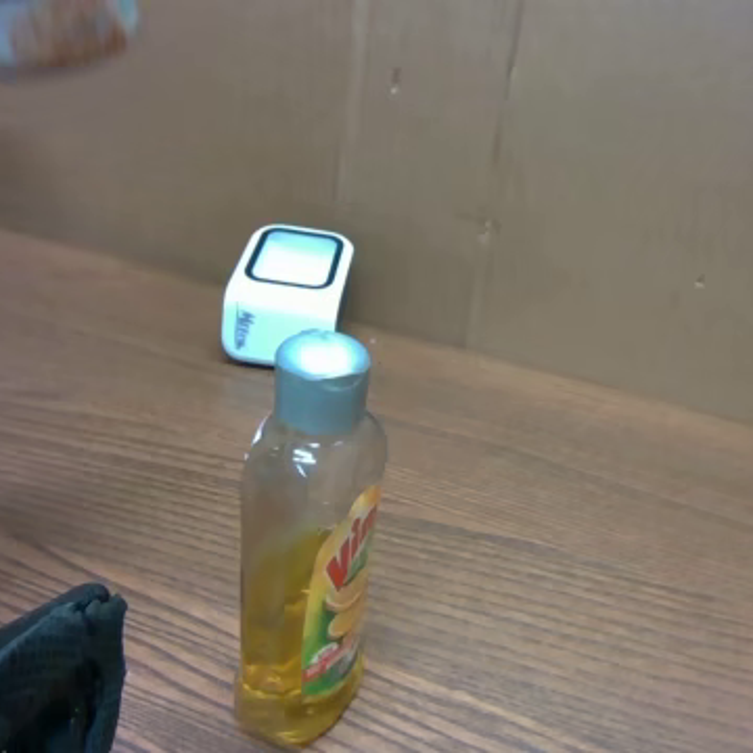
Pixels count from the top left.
To carry something from the yellow bottle @ column 314, row 463 over to the plastic-wrapped packet @ column 9, row 34, which direction in the camera image does the arm travel, left or right?
1: left
2: right
Answer: 1
Which side edge of the image does the plastic-wrapped packet @ column 9, row 34 manage to be nearer to than the yellow bottle @ column 314, row 463, right or left?
1: right
2: left
Answer: 2
Which of the yellow bottle @ column 314, row 463 or the plastic-wrapped packet @ column 9, row 34 has the larger y coordinate if y increases upward in the image?
1: the yellow bottle
2: the plastic-wrapped packet
Answer: 2
